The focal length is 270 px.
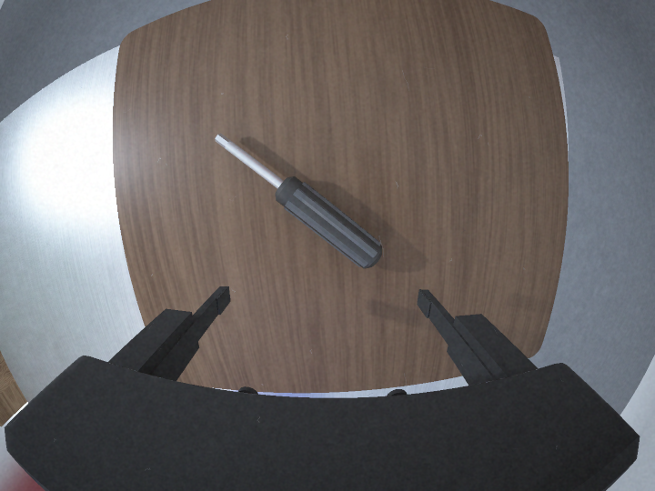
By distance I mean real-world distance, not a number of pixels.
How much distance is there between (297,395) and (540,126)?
0.32m

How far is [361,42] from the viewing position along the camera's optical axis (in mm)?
150

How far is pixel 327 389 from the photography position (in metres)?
0.22

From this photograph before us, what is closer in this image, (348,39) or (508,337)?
(348,39)

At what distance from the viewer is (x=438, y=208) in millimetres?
177

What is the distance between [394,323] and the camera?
0.652 ft

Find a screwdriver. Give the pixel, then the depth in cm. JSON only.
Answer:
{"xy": [315, 212], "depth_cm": 15.9}

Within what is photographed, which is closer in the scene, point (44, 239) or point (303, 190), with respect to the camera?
point (303, 190)

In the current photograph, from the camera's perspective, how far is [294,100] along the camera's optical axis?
161 millimetres

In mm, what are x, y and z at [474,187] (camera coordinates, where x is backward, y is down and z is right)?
(-173, -42, 108)

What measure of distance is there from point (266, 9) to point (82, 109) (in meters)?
0.20

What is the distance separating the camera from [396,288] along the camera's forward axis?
0.19 metres

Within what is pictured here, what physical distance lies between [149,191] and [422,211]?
20.8 centimetres

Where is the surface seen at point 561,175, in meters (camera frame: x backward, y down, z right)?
(-0.167, -0.062, 0.207)

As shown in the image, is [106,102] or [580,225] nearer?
[106,102]

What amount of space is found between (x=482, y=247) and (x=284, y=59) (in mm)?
202

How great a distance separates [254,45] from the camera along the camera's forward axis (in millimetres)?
151

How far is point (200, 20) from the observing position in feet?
0.47
